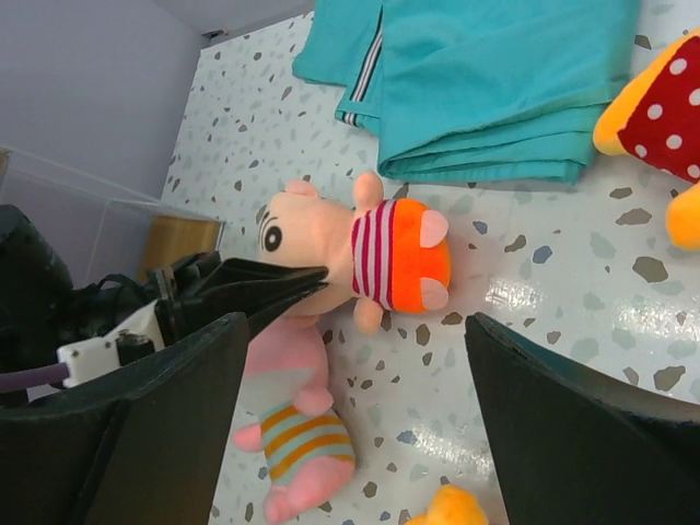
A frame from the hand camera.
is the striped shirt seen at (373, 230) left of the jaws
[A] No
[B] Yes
[A] No
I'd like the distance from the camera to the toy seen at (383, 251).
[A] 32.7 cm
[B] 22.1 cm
[A] 32.7 cm
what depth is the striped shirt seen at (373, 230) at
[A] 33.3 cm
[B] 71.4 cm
[A] 33.3 cm
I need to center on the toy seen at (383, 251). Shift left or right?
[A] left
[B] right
[B] right
